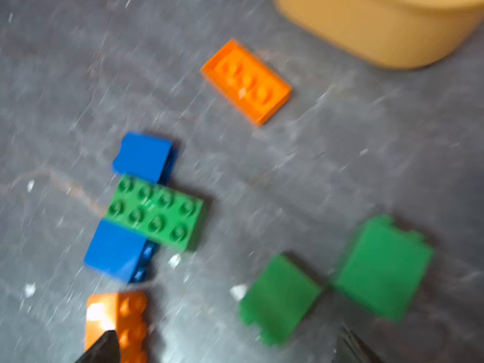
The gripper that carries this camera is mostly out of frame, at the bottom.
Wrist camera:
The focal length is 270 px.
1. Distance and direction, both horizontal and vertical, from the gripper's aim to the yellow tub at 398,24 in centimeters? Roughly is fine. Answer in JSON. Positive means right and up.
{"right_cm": 10, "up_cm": 10}
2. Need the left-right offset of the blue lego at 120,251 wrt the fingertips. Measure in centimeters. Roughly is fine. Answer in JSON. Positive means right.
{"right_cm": -7}
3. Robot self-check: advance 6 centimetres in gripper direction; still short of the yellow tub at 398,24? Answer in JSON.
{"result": true}
